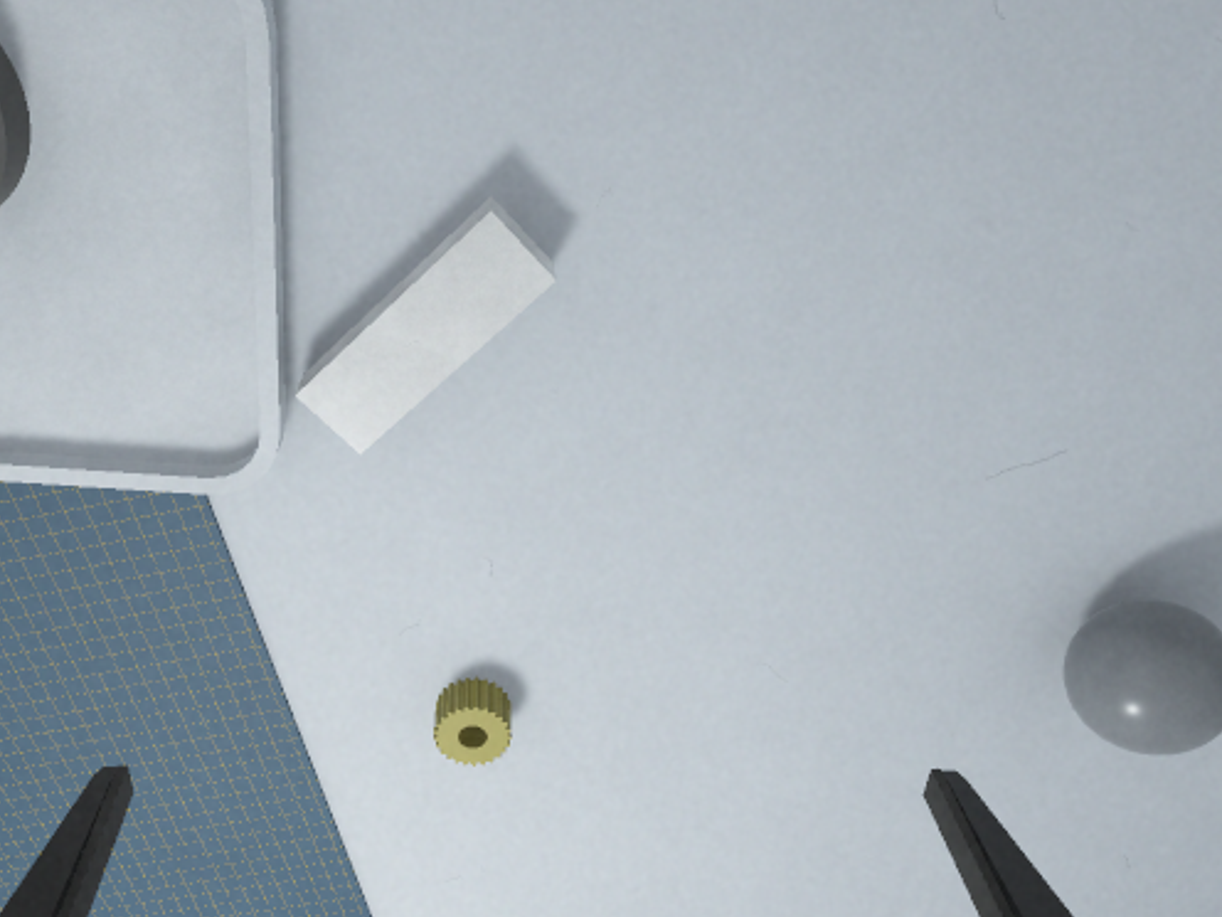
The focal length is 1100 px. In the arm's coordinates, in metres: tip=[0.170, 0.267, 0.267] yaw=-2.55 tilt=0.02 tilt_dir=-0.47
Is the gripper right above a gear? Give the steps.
Gear: at (474, 721)
Spot straight below the gripper: (507, 196)
Gap right in the picture ≈ -0.008 m
Gap up in the picture ≈ -0.196 m
Picture right, in the arm's axes = (cos(yaw), sin(yaw)) = (cos(-2.55), sin(-2.55)) = (-0.830, -0.558)
Picture up, in the arm's axes = (-sin(yaw), cos(yaw)) = (0.558, -0.830)
Move = gap right × picture right + gap up × picture up = -0.008 × (-0.830, -0.558) + (-0.196) × (0.558, -0.830) = (-0.103, 0.167) m
New position = tip + move = (0.170, 0.267) + (-0.103, 0.167) = (0.067, 0.434) m
Length of the move = √((-0.103)² + 0.167²) = 0.196 m
Lined up (within 0.02 m)? 0.196 ≥ 0.02, so no
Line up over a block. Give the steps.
Block: at (427, 326)
Spot straight below the gripper: (507, 196)
Gap right in the picture ≈ -0.025 m
Gap up in the picture ≈ -0.037 m
Picture right, in the arm's axes = (cos(yaw), sin(yaw)) = (cos(-2.55), sin(-2.55)) = (-0.830, -0.558)
Picture up, in the arm's axes = (-sin(yaw), cos(yaw)) = (0.558, -0.830)
Move = gap right × picture right + gap up × picture up = -0.025 × (-0.830, -0.558) + (-0.037) × (0.558, -0.830) = (0.000, 0.045) m
New position = tip + move = (0.170, 0.267) + (0.000, 0.045) = (0.170, 0.312) m
Length of the move = √(0.000² + 0.045²) = 0.045 m
Already lined up (within 0.02 m)? 0.045 ≥ 0.02, so no
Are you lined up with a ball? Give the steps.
Ball: at (1154, 676)
Spot straight below the gripper: (507, 196)
Gap right in the picture ≈ 0.226 m
Gap up in the picture ≈ -0.147 m
Picture right, in the arm's axes = (cos(yaw), sin(yaw)) = (cos(-2.55), sin(-2.55)) = (-0.830, -0.558)
Picture up, in the arm's axes = (-sin(yaw), cos(yaw)) = (0.558, -0.830)
Move = gap right × picture right + gap up × picture up = 0.226 × (-0.830, -0.558) + (-0.147) × (0.558, -0.830) = (-0.270, -0.004) m
New position = tip + move = (0.170, 0.267) + (-0.270, -0.004) = (-0.100, 0.263) m
Length of the move = √((-0.270)² + (-0.004)²) = 0.270 m
Lined up (within 0.02 m)? 0.270 ≥ 0.02, so no
